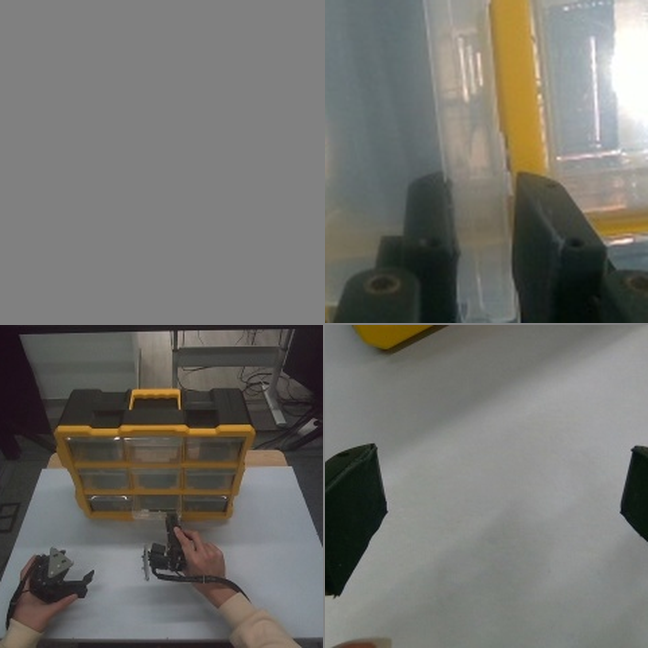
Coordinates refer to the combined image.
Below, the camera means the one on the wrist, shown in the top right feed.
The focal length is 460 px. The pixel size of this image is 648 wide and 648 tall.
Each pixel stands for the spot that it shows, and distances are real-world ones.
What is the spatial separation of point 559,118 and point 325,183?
8.7cm

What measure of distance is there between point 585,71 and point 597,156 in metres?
0.030

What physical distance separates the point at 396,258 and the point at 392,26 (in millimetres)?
100

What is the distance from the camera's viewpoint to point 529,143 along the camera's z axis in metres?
0.160

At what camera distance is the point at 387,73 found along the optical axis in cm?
16.1

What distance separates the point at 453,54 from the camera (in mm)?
122

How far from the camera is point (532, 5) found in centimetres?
15.9

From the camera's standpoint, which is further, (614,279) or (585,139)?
(585,139)

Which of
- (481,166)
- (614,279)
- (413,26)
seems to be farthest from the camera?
(413,26)

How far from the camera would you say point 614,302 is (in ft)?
0.231

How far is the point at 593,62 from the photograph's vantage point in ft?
0.551

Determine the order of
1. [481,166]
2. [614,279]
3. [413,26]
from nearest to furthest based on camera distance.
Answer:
1. [614,279]
2. [481,166]
3. [413,26]

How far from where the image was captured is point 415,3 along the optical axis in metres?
0.155

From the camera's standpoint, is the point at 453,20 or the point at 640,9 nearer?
the point at 453,20

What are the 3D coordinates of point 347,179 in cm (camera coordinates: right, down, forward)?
(-5.1, 0.7, 16.4)

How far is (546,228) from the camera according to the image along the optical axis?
0.086 m

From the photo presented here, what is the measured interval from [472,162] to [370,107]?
60mm

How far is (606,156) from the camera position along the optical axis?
171mm

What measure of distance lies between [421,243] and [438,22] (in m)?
0.065

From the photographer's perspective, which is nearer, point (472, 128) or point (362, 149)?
point (472, 128)

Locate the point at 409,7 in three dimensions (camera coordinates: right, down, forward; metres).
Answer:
(-0.026, -0.051, 0.156)

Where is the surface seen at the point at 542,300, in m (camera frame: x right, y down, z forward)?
(0.010, 0.026, 0.084)
